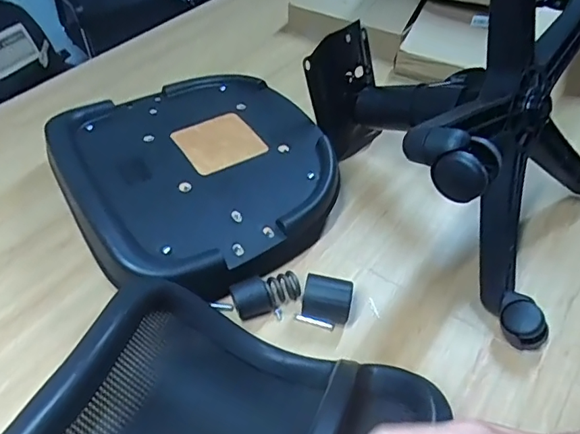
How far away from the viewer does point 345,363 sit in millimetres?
571

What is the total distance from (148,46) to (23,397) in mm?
894

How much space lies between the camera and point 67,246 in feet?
2.421

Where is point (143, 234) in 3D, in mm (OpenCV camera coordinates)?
(-202, 25, 688)

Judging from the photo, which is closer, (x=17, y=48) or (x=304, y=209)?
(x=304, y=209)

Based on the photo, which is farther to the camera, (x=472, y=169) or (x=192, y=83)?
(x=192, y=83)

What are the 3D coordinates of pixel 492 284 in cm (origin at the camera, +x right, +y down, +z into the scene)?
(28.4, 9.5, 69.8)

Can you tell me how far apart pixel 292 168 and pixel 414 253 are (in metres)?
0.236

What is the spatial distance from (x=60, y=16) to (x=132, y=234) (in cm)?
178.8

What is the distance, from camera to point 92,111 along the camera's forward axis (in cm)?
88.7

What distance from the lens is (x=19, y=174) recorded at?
82.5cm

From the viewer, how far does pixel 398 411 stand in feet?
1.815

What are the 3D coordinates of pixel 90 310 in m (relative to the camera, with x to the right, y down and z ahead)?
(-0.271, 0.127, 0.676)

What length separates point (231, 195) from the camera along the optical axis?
29.80 inches

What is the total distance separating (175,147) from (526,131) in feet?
1.728

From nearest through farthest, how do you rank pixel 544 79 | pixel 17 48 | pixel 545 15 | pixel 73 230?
1. pixel 544 79
2. pixel 73 230
3. pixel 545 15
4. pixel 17 48

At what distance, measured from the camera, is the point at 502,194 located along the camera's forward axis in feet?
2.207

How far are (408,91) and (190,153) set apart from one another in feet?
1.189

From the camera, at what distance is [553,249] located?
2.573ft

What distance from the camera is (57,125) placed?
2.717 feet

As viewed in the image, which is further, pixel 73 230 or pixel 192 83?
pixel 192 83

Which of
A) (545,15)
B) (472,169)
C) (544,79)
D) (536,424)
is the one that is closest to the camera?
(472,169)

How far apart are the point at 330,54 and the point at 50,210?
1.677 feet
